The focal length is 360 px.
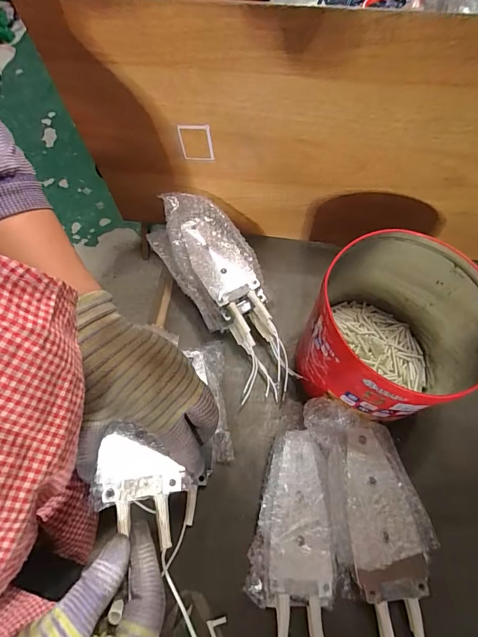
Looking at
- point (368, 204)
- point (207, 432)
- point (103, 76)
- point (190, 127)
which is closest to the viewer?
point (207, 432)

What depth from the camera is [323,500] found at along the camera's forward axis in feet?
1.144

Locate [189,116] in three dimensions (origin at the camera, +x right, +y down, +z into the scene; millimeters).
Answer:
(-50, -204, 358)

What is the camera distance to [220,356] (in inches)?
17.26

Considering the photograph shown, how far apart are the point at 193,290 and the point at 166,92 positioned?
20.7 cm

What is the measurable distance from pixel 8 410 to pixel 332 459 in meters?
0.286

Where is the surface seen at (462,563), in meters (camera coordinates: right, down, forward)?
(0.215, 0.235, 0.358)

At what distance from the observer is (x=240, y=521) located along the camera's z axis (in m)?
0.374

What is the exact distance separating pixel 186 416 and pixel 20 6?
1.169 ft

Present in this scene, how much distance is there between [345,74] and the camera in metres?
0.304

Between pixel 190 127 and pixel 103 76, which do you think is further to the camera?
pixel 190 127

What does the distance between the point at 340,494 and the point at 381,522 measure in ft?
0.162

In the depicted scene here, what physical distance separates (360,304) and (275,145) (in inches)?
8.52

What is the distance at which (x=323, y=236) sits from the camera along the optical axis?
50.8 centimetres

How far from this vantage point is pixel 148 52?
0.306 meters

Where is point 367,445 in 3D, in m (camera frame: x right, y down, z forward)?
(0.132, 0.130, 0.378)

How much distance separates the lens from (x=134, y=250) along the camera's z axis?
1426 mm

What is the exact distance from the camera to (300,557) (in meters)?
0.333

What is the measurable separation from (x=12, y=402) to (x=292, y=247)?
1.401 feet

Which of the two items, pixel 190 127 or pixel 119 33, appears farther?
pixel 190 127

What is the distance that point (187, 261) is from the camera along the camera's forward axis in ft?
1.428

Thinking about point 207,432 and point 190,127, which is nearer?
point 207,432

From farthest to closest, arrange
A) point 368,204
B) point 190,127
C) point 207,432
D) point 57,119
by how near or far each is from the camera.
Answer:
point 57,119 > point 368,204 > point 190,127 > point 207,432
